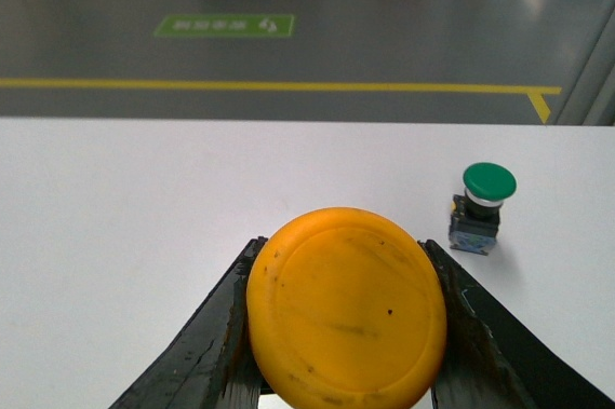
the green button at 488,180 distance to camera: 31.8 centimeters
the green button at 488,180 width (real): 3.7 centimeters
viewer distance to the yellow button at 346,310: 7.4 centimeters
